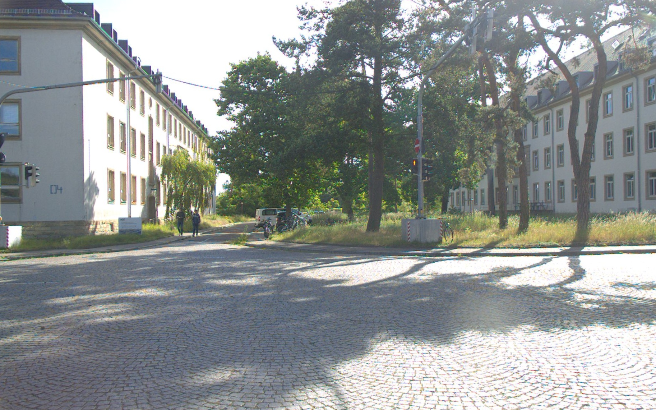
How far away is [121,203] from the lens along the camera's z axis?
41.1 metres

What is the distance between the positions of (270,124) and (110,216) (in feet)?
39.8

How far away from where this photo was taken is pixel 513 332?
7.28 meters

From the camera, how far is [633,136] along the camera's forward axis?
47.1 metres

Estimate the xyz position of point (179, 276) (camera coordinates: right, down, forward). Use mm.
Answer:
(-3567, 1634, 13922)

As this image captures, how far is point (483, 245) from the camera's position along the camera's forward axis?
22307 mm

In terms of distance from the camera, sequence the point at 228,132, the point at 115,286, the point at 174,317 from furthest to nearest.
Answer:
the point at 228,132
the point at 115,286
the point at 174,317

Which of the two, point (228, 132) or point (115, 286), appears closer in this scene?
point (115, 286)

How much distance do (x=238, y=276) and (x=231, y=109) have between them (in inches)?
1323

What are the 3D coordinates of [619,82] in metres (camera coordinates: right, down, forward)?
(24.69, -9.91, 48.97)

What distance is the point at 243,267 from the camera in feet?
52.3

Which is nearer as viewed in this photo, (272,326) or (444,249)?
(272,326)

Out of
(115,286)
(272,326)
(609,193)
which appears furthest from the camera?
(609,193)

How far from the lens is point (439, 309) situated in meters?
9.03

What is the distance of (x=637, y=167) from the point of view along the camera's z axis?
46641mm

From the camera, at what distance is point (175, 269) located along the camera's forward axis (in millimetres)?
15556

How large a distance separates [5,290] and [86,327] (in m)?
5.46

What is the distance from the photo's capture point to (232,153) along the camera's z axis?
142ft

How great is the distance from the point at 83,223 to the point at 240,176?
11726 mm

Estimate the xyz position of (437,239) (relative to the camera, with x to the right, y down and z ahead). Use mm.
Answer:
(4410, 1314, 23418)

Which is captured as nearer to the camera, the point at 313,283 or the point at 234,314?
the point at 234,314

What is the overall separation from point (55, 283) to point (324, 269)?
639 centimetres

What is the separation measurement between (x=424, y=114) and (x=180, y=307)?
61.8ft
